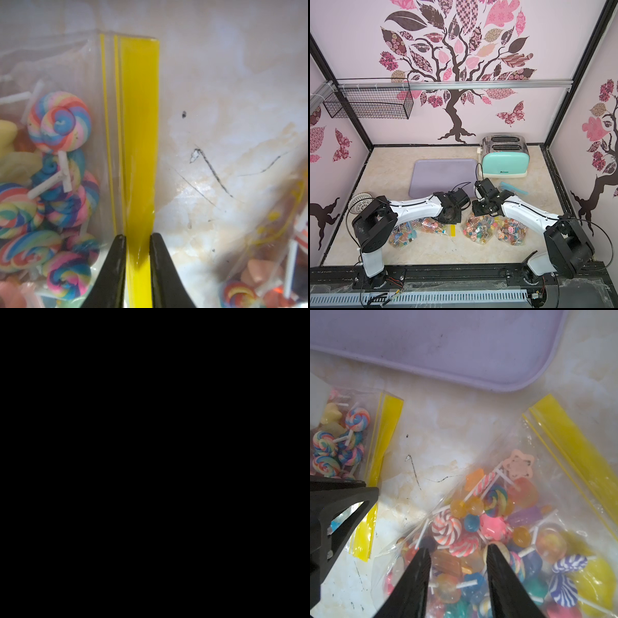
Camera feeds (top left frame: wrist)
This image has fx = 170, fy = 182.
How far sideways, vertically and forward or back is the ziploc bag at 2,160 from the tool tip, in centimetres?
Left by 5.6 cm, then up by 5.2 cm, then forward by 0.0 cm.
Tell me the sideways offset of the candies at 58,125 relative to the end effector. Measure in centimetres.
Left by 3.3 cm.
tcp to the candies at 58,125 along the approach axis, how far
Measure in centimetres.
0.8 cm.
